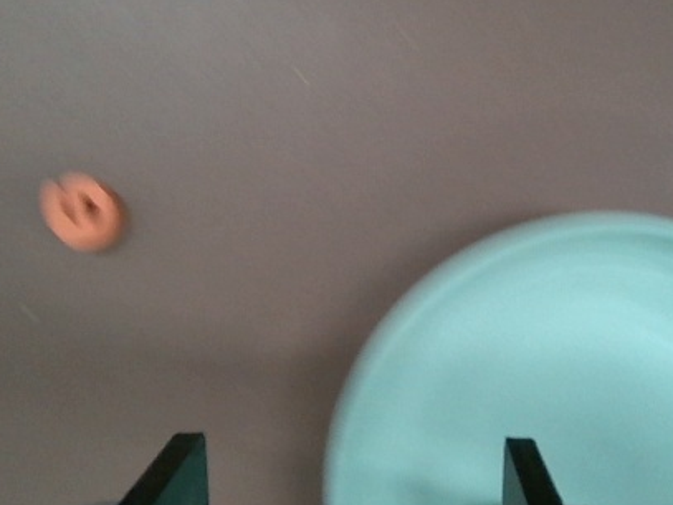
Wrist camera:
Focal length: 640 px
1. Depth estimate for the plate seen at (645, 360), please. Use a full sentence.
Along the camera's viewing axis, the plate seen at (645, 360) is 23.3 cm out.
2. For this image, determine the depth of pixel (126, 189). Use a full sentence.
Looking through the camera, pixel (126, 189) is about 25.6 cm away.
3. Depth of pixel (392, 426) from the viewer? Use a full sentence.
Pixel (392, 426) is at a depth of 23.8 cm.
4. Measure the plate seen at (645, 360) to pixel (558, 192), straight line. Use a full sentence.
The plate seen at (645, 360) and pixel (558, 192) sit about 7.1 cm from each other.
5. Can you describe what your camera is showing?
A small orange object lies on a plain grey-brown surface, with part of a pale turquoise plate or dish at the lower right and two dark gripper fingertips at the bottom edge.
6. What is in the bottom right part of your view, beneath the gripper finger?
It looks like a round plate or shallow dish, only partly in view.
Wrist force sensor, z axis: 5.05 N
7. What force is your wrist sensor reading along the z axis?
The wrist force sensor reads 5.05 N along the z axis.
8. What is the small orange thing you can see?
It's a small, rounded orange object with a hole or hollow in it, though it's too blurry to say exactly what it is.
